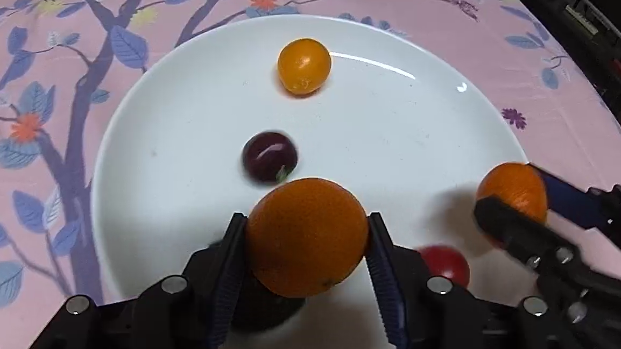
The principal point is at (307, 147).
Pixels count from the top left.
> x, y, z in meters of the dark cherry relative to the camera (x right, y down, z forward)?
[-0.018, 0.008, 0.165]
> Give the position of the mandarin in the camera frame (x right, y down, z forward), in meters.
[0.000, 0.029, 0.099]
